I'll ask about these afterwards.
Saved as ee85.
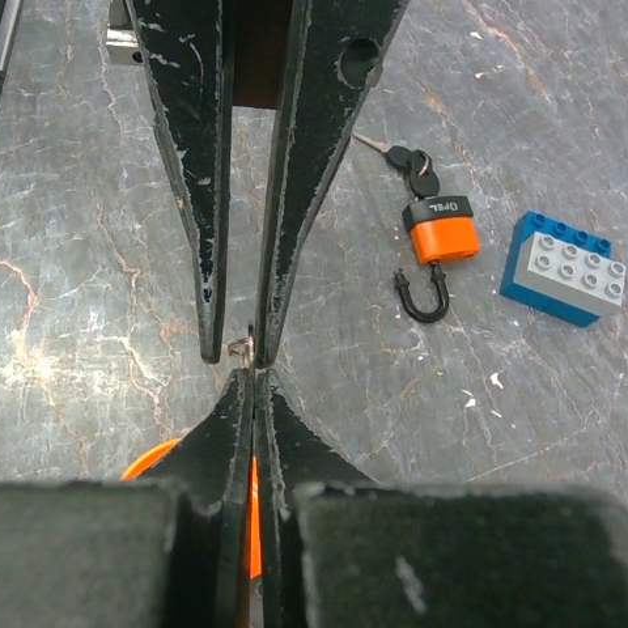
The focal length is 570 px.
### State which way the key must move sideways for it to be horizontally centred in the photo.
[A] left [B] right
[A] left

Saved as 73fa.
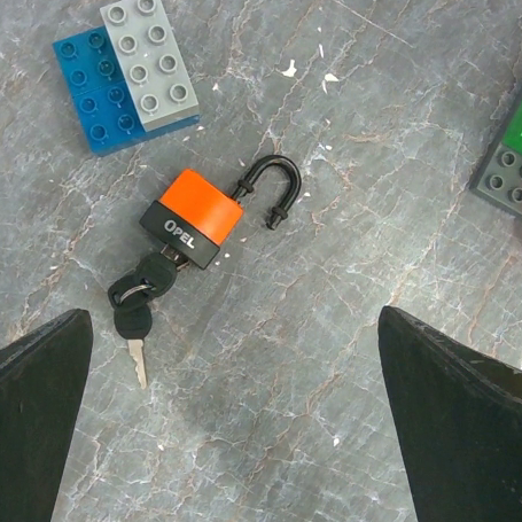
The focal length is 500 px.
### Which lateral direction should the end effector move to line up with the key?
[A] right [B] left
[B] left

